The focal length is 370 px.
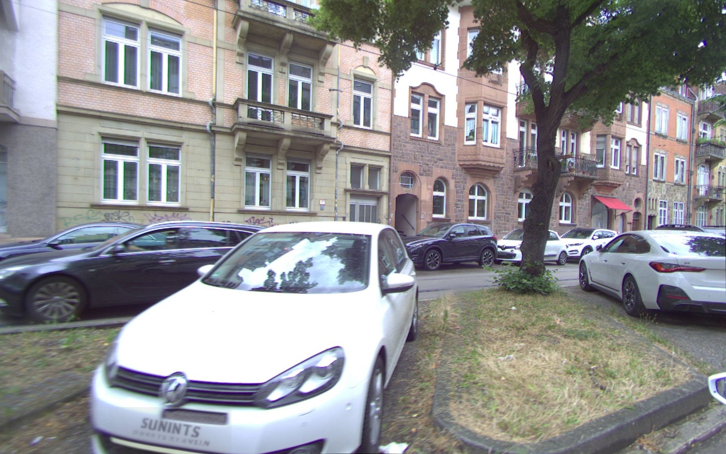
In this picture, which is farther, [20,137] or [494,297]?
[20,137]

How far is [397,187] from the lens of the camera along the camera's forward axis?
690 inches

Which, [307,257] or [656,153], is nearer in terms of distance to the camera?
[307,257]

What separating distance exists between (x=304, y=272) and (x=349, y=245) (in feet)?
2.34

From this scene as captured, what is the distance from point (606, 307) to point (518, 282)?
4.93 feet

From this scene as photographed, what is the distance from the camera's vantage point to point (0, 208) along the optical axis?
1091 cm

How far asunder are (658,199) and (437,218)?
23467 millimetres

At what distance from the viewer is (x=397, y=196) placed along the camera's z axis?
19.7 m

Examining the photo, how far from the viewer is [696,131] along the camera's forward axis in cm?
3298

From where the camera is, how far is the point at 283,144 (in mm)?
13931

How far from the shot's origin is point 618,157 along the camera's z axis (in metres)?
25.8

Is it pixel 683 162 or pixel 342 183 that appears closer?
pixel 342 183

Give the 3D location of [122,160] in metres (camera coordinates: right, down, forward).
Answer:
(-8.19, -2.22, 12.52)

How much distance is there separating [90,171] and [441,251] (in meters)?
11.7

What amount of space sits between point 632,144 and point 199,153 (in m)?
30.5

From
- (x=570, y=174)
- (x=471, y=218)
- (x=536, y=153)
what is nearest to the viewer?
(x=536, y=153)

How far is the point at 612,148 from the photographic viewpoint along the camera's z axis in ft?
87.0

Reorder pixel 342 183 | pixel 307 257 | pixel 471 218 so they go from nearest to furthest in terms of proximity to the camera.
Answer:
pixel 307 257 < pixel 342 183 < pixel 471 218

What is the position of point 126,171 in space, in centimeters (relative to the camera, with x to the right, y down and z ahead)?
(-806, -189, 1252)

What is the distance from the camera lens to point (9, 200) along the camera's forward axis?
10.6 m

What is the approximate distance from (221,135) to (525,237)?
10.9 metres

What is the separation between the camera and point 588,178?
78.3ft

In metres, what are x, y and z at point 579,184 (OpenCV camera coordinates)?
(13.99, -2.87, 24.40)
